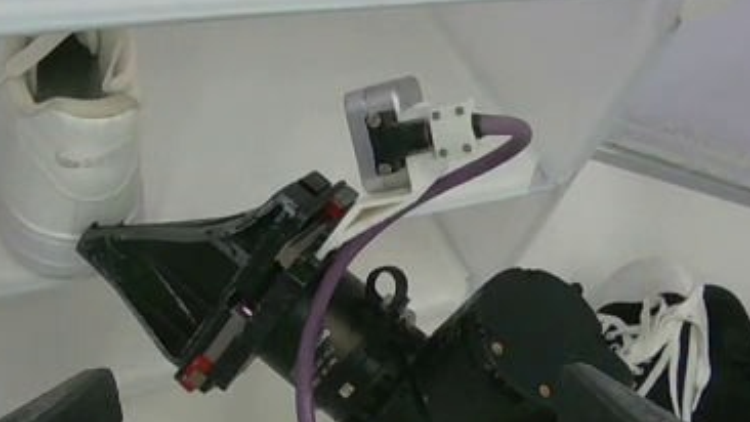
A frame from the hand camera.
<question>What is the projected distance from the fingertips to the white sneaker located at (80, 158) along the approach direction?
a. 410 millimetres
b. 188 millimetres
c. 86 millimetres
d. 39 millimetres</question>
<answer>b</answer>
